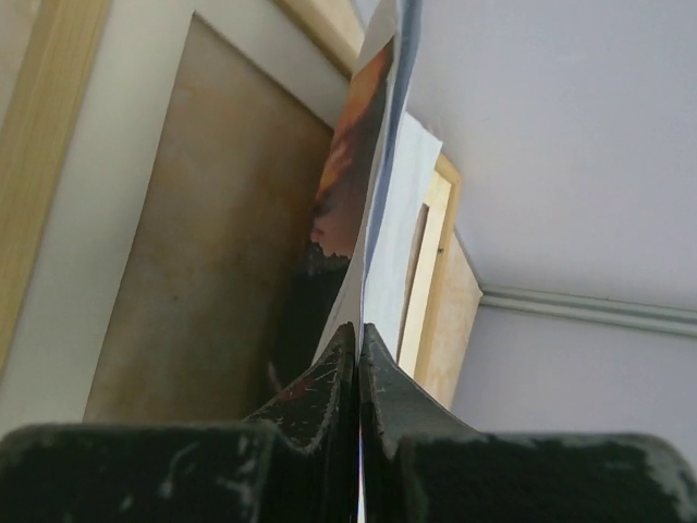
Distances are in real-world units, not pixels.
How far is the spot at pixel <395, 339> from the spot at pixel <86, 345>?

29.9 cm

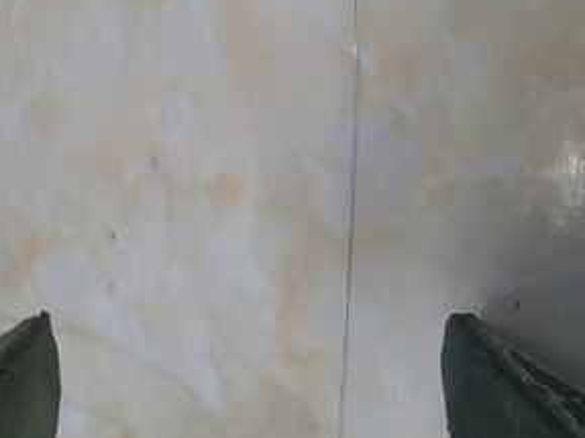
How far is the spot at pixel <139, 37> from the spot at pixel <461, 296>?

11.6 cm

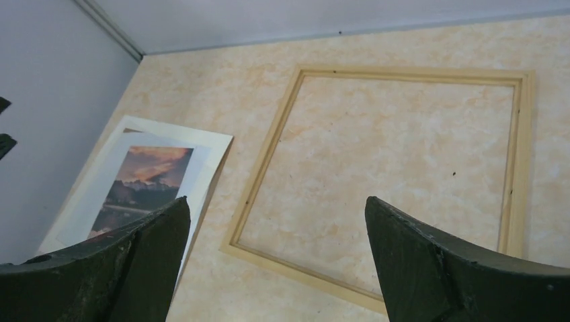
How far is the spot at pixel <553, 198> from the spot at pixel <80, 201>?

89.8 cm

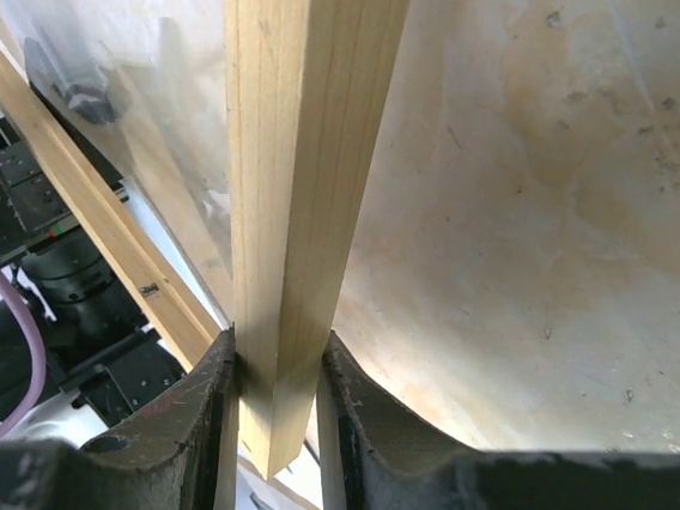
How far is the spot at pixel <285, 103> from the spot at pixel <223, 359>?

6.5 cm

